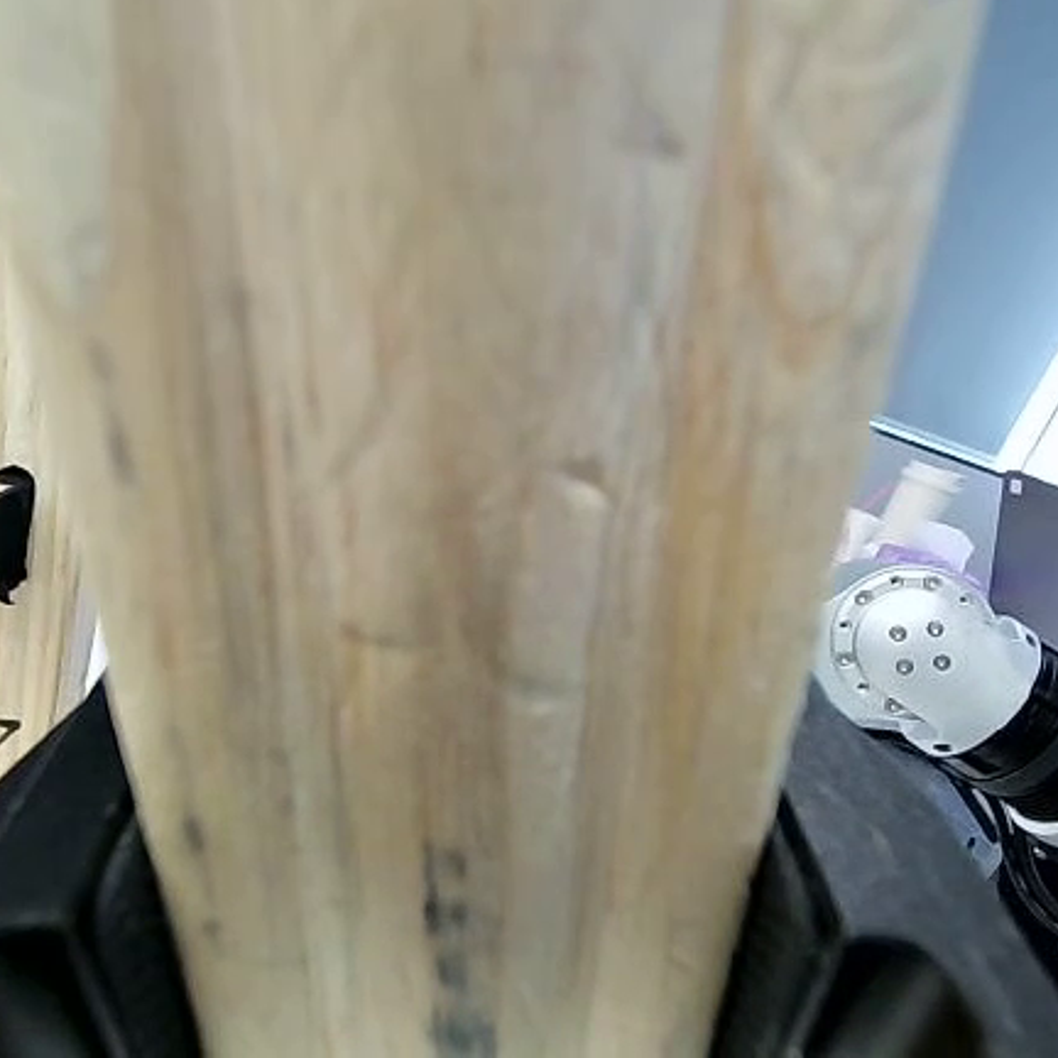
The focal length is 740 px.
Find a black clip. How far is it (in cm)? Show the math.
Pixel: (6, 535)
Opposite edges: (3, 468), (3, 603)
Size in the image = 603 - 468 = 135 px
Real size: about 3.4 cm
Depth = focal length * real size / size in the image = 740 * 3.4 / 135 = 18.6 cm
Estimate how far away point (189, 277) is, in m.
0.04
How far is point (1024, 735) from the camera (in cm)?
26.7
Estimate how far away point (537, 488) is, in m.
0.04
